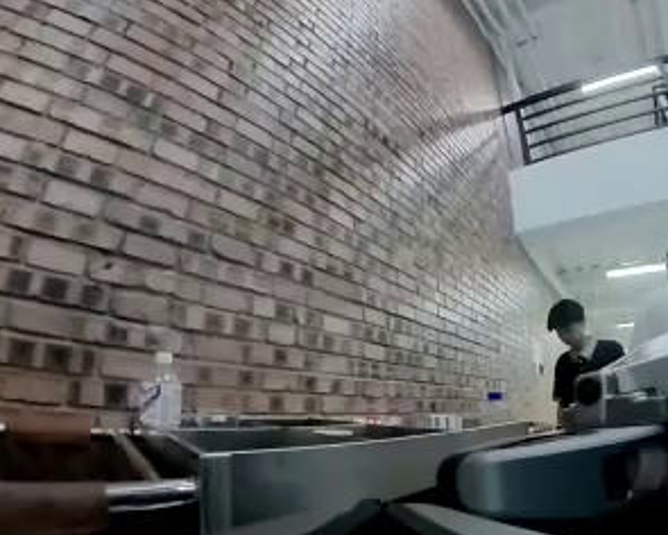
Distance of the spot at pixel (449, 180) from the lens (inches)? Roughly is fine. 74
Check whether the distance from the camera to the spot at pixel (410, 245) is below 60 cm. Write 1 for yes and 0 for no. 0
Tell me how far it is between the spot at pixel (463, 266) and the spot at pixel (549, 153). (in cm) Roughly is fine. 209
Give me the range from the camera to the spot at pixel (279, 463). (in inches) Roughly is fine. 11
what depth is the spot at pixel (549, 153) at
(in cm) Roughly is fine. 291
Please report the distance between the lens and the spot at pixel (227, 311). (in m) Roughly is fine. 0.80
